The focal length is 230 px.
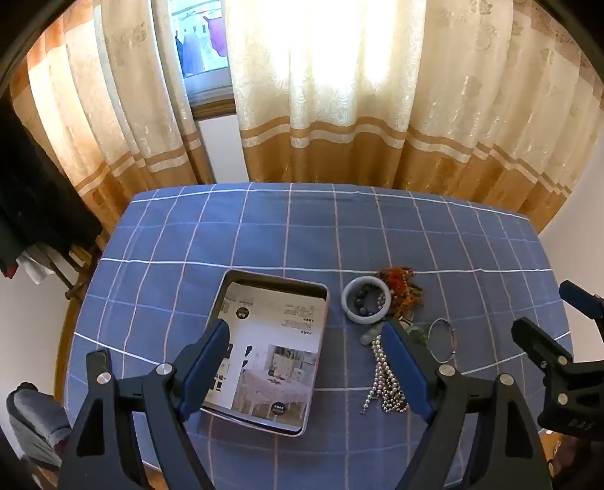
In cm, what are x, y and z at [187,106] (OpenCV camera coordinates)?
(-39.2, -51.6, 58.3)

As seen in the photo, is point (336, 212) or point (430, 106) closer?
point (336, 212)

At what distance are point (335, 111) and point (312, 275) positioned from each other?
1.730ft

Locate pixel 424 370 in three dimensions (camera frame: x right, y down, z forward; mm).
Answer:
(45, 41, 71)

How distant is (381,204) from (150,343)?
19.66 inches

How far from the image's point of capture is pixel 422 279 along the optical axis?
1.173 ft

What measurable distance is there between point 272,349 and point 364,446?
18.8 centimetres

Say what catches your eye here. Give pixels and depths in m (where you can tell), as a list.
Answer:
- chair (33, 422)
- open metal tin (268, 349): 0.301 m
- pearls (382, 377): 0.272 m

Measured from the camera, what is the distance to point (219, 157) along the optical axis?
2.738 ft

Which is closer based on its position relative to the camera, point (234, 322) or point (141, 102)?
point (234, 322)

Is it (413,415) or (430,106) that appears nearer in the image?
(413,415)

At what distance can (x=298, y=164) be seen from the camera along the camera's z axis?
722 millimetres

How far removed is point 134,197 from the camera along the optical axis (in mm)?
493

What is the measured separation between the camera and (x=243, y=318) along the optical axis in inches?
12.81

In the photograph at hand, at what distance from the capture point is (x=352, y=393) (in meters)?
0.266

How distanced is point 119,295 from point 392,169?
89.3 centimetres

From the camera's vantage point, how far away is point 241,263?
1.237ft

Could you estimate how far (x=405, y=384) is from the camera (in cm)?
7.9
